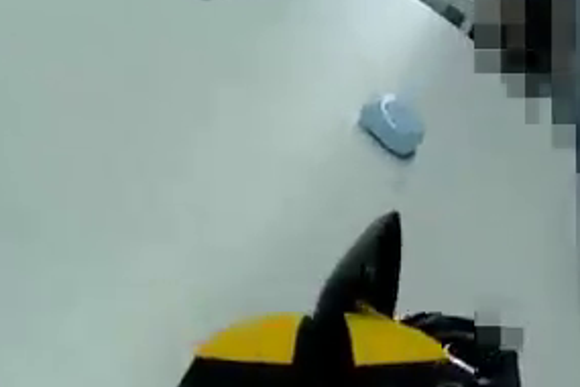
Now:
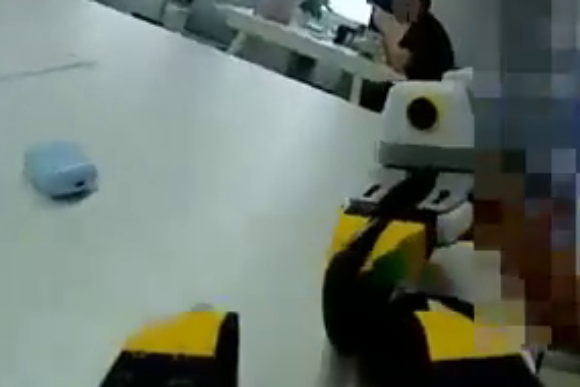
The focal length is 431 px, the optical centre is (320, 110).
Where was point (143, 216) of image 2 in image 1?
[461, 180]
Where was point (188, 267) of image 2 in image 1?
[507, 235]
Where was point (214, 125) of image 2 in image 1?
[443, 75]
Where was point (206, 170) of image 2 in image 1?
[468, 130]
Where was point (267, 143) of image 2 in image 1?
[483, 103]
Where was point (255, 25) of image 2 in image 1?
out of view
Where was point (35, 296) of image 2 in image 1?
[443, 273]
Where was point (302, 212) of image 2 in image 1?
[535, 184]
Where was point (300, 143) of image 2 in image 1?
[500, 106]
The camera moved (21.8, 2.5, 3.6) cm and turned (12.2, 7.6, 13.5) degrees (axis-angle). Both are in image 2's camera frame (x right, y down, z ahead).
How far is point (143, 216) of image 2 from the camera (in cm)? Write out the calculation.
Match in image 1: (461, 180)
Lens distortion: too large to triangulate
Estimated depth ≈ 29.1 cm
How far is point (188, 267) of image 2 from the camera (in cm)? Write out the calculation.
Match in image 1: (507, 235)
Lens distortion: too large to triangulate
Estimated depth ≈ 26.0 cm
